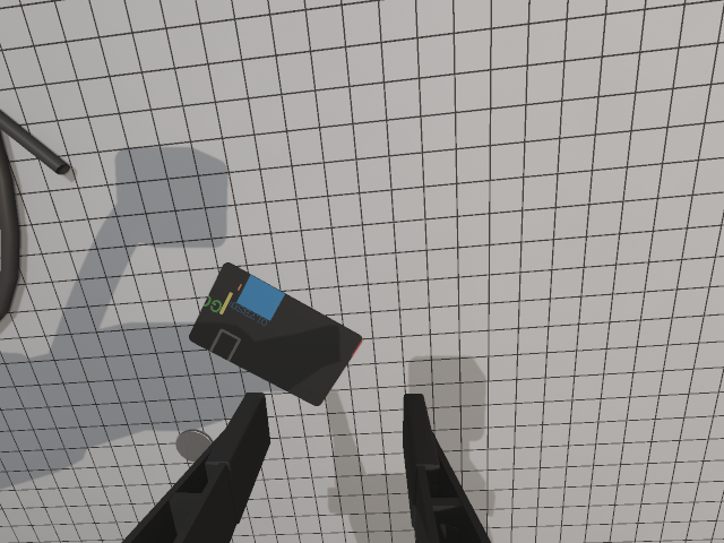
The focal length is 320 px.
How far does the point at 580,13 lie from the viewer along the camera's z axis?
0.444ft

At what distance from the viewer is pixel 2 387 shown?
197 millimetres

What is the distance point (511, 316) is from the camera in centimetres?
17.2

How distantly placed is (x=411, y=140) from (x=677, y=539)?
0.994 feet

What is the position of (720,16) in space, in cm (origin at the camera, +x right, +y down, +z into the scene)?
(15.0, -10.7, 13.4)

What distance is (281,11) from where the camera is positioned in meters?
0.139

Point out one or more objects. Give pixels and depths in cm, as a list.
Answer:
- card (273, 335): 17.9 cm
- coin (192, 444): 20.0 cm

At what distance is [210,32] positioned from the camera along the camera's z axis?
0.467 feet

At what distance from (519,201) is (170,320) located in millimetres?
197

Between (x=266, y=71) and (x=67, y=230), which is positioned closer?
(x=266, y=71)

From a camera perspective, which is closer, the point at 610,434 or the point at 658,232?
the point at 658,232

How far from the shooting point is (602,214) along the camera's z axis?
15.6 centimetres

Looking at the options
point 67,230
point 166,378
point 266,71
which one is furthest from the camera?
point 166,378

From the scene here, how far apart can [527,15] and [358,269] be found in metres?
0.135

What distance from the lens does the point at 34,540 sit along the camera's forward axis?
0.230 m

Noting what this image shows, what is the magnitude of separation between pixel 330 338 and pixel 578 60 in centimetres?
17.6

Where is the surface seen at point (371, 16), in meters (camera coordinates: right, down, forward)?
(0.004, -0.111, 0.139)

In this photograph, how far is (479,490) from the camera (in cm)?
20.3
